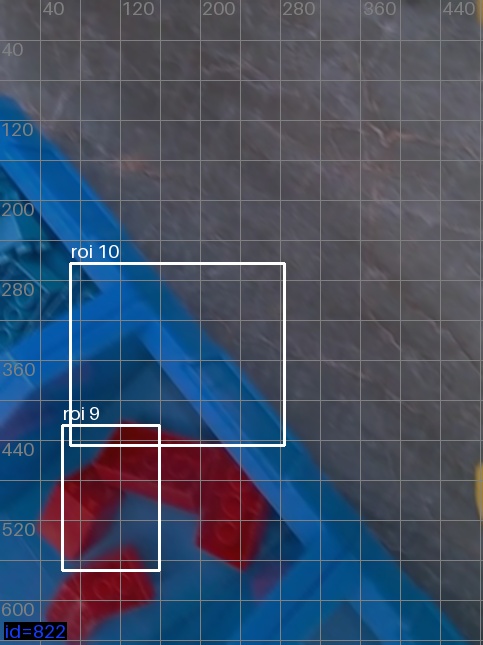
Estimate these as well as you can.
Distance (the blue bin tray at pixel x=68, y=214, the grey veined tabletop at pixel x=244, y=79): 4.6 inches
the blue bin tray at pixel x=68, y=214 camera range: 13.5 inches
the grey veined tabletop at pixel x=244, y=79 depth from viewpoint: 13.5 inches
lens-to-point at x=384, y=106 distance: 12.4 inches
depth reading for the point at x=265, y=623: 11.1 inches
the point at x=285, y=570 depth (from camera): 11.9 inches
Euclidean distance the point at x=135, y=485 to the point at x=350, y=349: 5.6 inches
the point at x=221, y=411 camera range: 12.7 inches
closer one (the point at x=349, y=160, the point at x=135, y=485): the point at x=349, y=160
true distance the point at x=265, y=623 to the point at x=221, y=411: 3.6 inches
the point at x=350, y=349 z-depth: 13.6 inches
